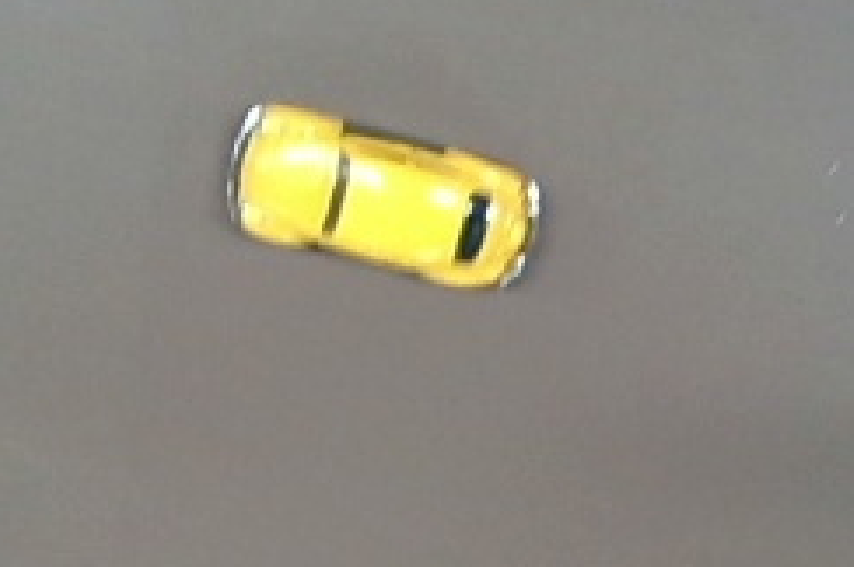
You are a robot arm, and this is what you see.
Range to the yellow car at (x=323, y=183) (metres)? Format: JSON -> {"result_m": 0.477}
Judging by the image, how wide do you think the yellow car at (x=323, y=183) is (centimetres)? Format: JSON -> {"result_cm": 4.5}
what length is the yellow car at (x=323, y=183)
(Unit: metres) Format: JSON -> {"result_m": 0.113}
